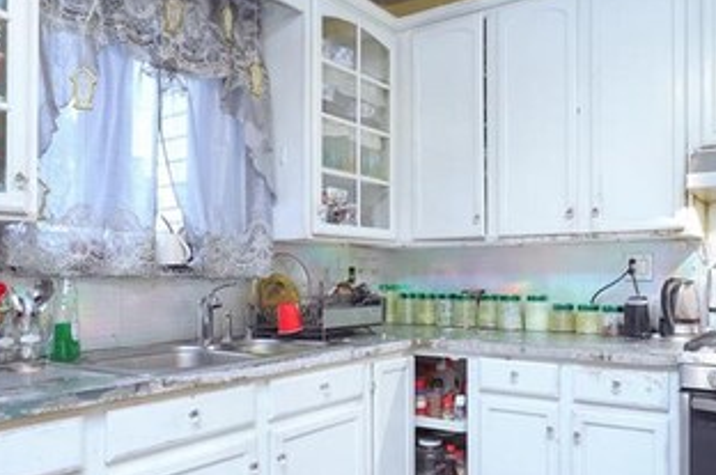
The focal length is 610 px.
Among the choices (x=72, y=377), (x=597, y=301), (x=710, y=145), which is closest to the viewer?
(x=72, y=377)

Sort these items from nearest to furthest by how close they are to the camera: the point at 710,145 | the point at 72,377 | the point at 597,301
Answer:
the point at 72,377, the point at 710,145, the point at 597,301

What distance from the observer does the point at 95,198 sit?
7.26 feet

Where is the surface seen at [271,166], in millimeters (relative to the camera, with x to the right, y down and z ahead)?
(-345, -296, 2752)

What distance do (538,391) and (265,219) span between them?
134cm

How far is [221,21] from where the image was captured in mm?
2598

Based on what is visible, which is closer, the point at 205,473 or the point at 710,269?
the point at 205,473

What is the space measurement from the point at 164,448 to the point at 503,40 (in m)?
2.18

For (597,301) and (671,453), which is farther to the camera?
(597,301)

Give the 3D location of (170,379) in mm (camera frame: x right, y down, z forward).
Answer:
(-495, 395, 1746)

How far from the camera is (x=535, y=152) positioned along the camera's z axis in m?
2.68

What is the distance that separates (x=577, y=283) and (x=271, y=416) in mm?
1588

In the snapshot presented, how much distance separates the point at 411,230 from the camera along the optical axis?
3068 mm

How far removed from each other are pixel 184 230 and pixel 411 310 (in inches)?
51.6

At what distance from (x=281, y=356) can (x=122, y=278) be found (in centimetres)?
70

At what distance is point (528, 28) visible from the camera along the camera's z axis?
272 cm

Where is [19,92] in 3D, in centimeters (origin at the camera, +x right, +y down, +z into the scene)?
(-89, -38, 185)

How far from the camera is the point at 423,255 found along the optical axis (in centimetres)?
340

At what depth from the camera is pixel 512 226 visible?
2734 mm

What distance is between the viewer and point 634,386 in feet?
6.72

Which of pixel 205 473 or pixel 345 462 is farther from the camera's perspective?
pixel 345 462

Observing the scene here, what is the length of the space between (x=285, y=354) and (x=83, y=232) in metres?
0.75

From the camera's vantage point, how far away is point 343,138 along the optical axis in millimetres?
2893
